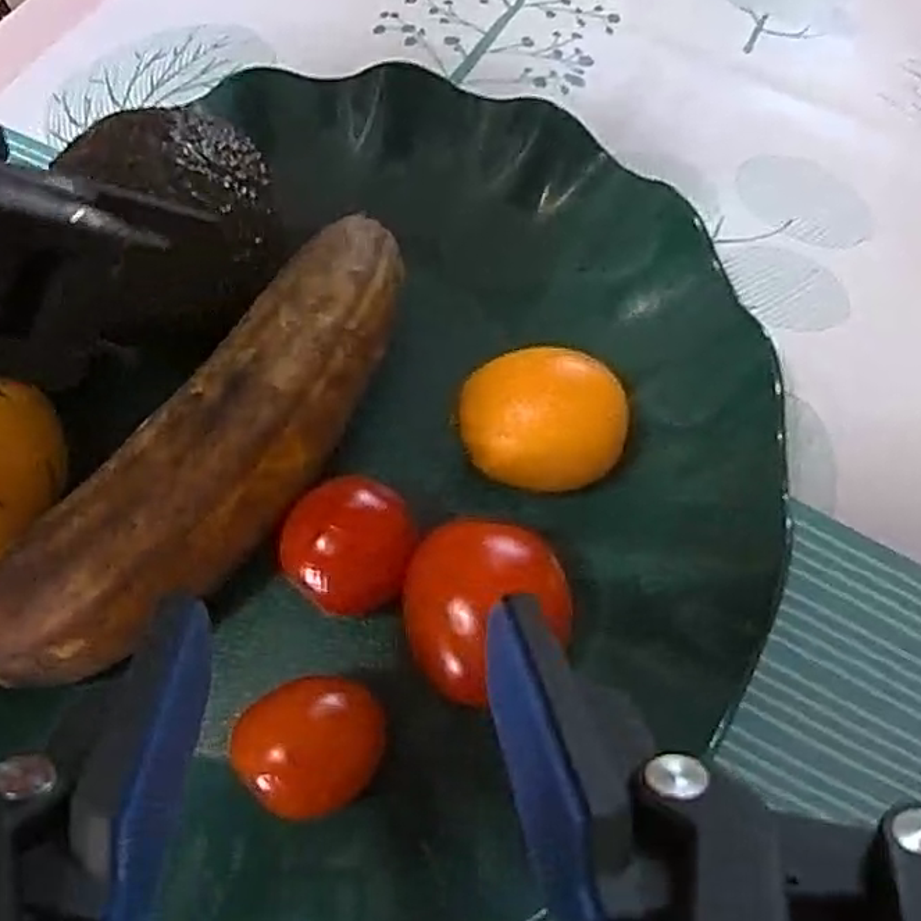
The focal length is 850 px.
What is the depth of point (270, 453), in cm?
17.2
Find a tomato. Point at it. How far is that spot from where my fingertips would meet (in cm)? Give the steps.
Where the fingertips would meet: pixel (353, 627), depth ~ 12.9 cm
Tomato: pixel (463, 568), depth ~ 15.7 cm
Ahead = object depth - fingertip depth = 15.7 - 12.9 = 2.8 cm
Right of the fingertips ~ 2.1 cm
Down from the fingertips ~ -0.3 cm
Total distance = sqrt(ahead**2 + right**2 + down**2) = sqrt(2.8**2 + 2.1**2 + (-0.3)**2) = 3.5 cm
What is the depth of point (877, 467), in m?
0.178
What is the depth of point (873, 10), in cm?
25.9
